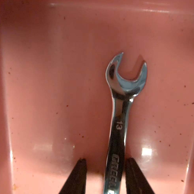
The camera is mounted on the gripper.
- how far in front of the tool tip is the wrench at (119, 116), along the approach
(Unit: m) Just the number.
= 0.010
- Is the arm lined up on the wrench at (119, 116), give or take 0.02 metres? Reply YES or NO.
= NO
